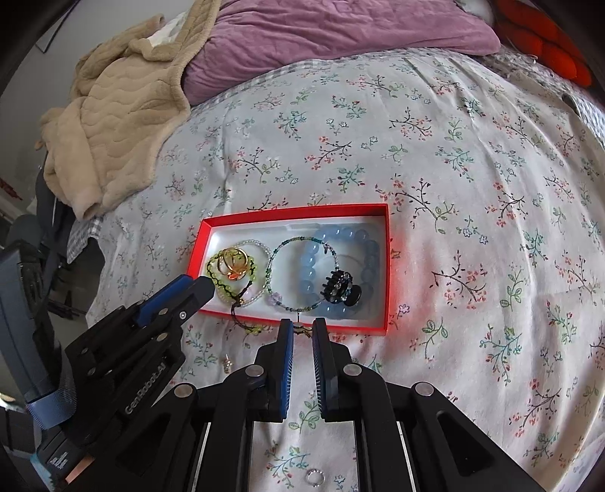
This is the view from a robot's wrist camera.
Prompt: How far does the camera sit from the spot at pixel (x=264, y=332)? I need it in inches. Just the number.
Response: 8.5

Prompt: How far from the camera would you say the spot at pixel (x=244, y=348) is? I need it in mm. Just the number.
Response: 215

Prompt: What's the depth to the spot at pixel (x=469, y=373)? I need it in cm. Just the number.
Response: 13.8

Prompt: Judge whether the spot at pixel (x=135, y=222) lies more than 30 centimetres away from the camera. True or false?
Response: True.

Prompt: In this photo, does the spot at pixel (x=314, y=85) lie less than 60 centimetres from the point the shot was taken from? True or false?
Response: True.

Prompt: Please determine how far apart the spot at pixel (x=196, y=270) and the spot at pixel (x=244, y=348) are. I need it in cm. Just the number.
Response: 9.0

